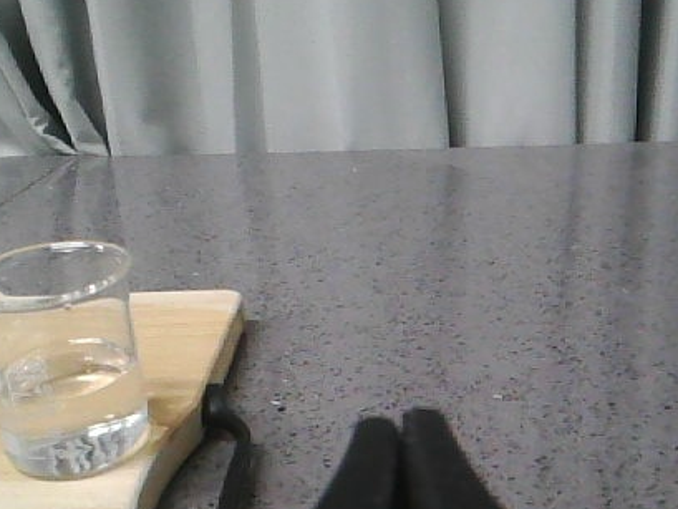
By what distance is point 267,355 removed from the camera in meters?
0.366

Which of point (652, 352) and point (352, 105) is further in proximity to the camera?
point (352, 105)

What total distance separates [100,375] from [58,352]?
15mm

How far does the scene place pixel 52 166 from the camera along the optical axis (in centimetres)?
70.4

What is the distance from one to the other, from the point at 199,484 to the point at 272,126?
49.0 centimetres

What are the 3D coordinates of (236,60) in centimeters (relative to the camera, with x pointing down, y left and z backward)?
(-16.8, 8.8, -71.4)

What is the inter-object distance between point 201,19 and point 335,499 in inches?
26.25

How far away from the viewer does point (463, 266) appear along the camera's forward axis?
1.481 feet

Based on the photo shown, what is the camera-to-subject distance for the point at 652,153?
65.7 centimetres

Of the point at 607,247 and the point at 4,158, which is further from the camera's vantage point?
the point at 4,158

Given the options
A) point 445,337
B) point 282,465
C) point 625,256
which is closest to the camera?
point 282,465

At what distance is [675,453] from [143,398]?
18.4cm

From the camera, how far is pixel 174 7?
0.701 m

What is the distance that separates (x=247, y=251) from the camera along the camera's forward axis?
0.493m

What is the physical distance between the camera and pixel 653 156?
64.5 centimetres

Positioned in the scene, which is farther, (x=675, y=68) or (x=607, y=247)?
(x=675, y=68)

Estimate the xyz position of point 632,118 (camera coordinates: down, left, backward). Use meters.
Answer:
(-0.120, -0.259, -0.700)

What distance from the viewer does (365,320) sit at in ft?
1.288

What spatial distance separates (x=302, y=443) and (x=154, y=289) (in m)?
0.177

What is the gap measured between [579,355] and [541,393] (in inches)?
1.49

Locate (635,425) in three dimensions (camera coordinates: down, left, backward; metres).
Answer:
(0.064, -0.110, -0.295)

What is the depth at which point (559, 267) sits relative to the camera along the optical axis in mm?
441

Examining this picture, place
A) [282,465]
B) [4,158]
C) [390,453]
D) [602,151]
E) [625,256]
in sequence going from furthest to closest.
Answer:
[4,158], [602,151], [625,256], [282,465], [390,453]
